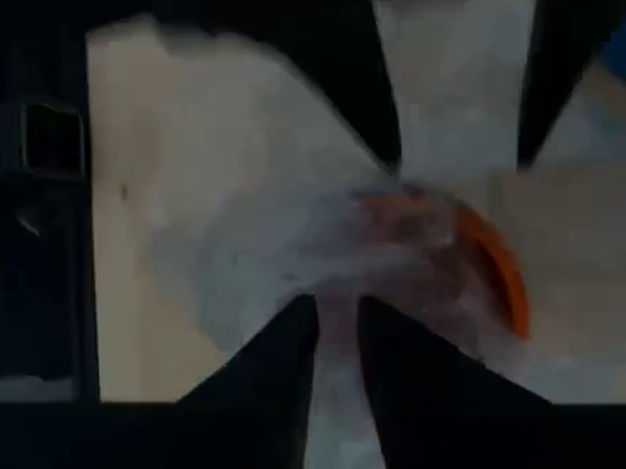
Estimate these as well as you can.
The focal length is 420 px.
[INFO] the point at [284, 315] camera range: 3.4in
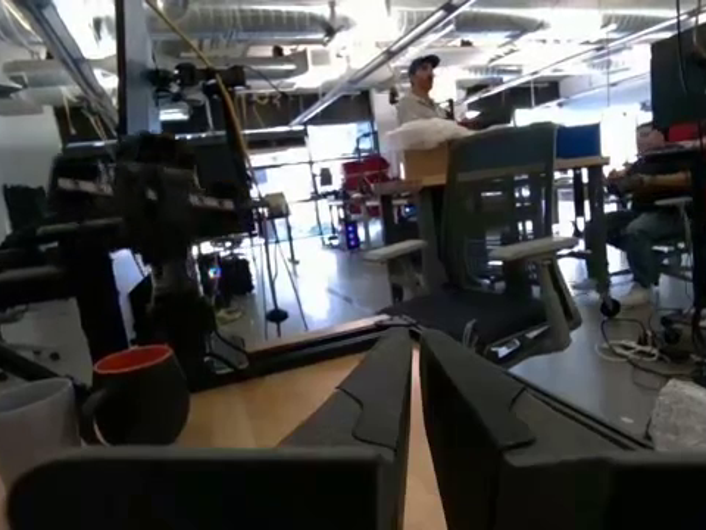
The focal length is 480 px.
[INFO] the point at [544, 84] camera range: 189.7in
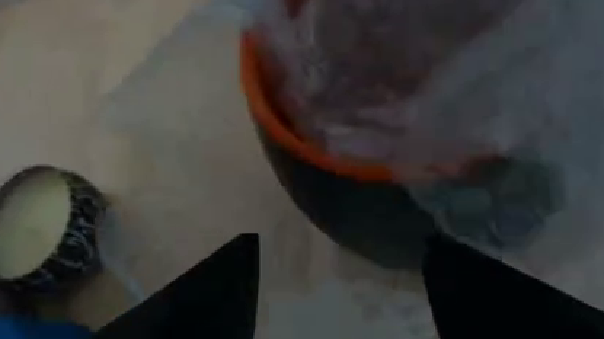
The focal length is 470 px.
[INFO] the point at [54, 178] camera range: 9.1in
